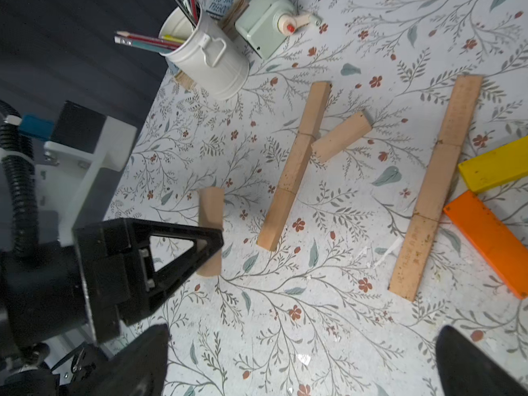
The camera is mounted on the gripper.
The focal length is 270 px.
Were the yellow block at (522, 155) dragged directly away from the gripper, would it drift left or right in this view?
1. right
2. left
1
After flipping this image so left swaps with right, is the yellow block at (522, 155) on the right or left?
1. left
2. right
1
